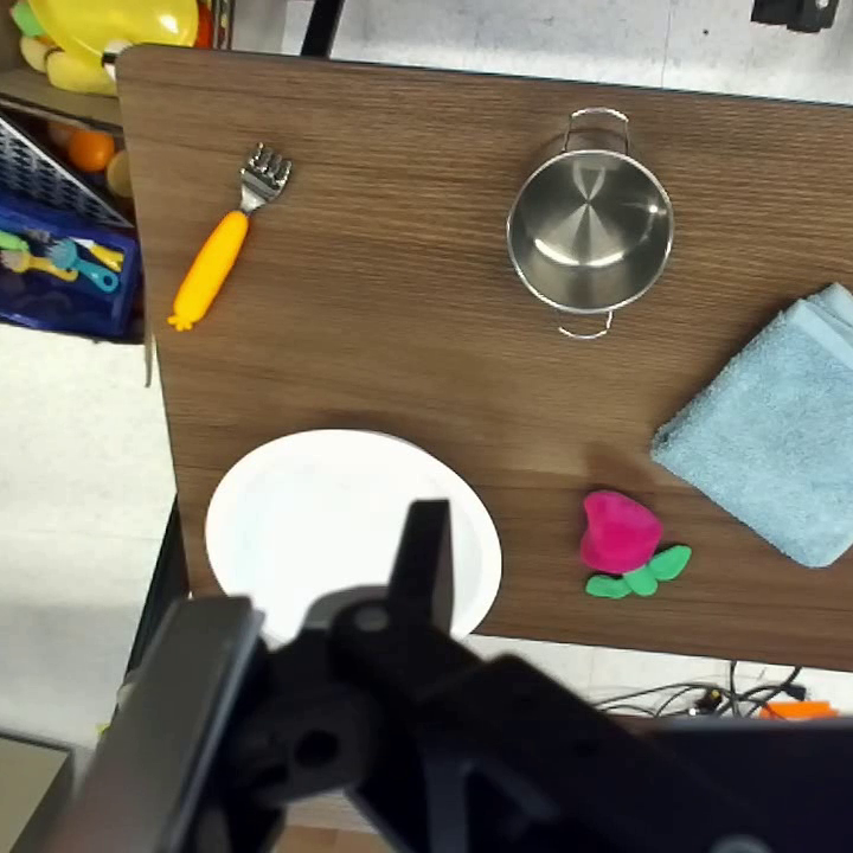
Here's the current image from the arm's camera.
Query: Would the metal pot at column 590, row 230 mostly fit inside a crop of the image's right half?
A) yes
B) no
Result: A)
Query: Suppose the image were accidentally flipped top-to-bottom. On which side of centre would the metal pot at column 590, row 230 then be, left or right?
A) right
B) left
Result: A)
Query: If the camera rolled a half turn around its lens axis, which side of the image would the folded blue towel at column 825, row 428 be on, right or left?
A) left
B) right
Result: A)
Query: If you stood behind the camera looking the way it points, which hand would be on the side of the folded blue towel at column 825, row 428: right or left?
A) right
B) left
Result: A)
